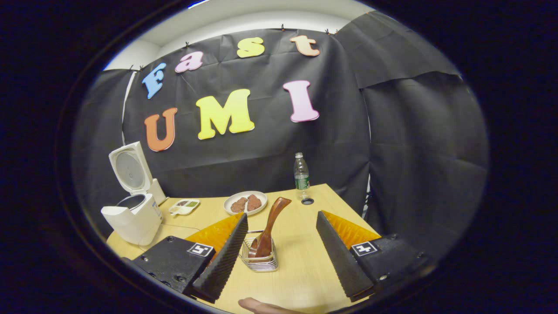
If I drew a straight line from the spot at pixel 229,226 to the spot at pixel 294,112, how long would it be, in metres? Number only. 0.750
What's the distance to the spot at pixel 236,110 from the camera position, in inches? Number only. 29.2
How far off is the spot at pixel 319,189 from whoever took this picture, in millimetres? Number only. 675
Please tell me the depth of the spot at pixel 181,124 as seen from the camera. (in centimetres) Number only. 71.1
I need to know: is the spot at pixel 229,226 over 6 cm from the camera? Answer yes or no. yes
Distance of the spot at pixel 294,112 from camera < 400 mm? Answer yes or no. no
